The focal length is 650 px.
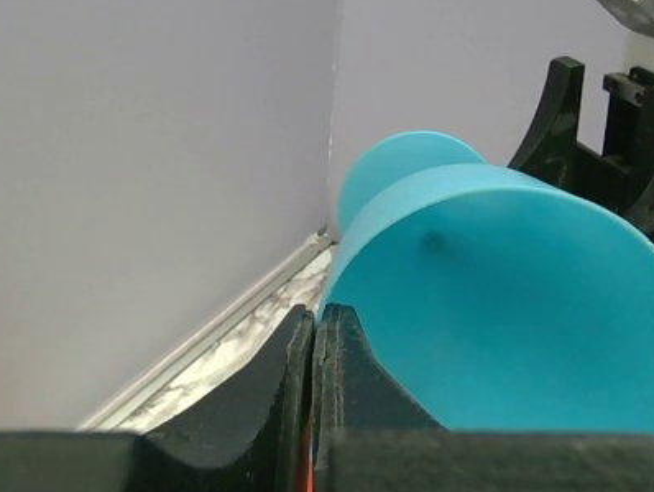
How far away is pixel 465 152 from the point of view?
0.891 ft

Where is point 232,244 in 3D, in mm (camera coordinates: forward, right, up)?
(878, -127, 2)

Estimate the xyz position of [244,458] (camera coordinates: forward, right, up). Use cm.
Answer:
(5.1, -0.7, -1.7)

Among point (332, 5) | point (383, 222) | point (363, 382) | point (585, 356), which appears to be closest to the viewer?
point (363, 382)

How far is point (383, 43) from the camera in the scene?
32.79 inches

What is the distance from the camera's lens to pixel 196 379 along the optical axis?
2.702 feet

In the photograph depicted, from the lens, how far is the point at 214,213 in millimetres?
815

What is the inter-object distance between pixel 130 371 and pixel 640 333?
74.2cm

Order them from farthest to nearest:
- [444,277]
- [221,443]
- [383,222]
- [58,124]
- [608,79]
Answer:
[58,124], [608,79], [444,277], [383,222], [221,443]

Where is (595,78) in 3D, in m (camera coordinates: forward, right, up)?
(0.689, 0.294, 0.183)

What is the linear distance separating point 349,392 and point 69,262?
2.036ft

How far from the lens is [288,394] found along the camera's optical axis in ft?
0.30

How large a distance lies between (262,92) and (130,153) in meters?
0.20

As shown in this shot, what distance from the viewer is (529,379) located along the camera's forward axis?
174 millimetres

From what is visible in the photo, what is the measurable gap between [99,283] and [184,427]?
0.66m

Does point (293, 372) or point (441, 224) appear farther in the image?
point (441, 224)

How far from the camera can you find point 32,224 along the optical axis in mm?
598

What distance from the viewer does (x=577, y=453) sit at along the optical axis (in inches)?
1.28

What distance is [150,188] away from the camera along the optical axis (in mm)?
705

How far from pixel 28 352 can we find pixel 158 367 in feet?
0.65

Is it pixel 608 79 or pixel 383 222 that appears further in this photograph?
pixel 608 79

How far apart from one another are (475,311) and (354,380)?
0.10 meters

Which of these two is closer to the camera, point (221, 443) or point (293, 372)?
point (221, 443)
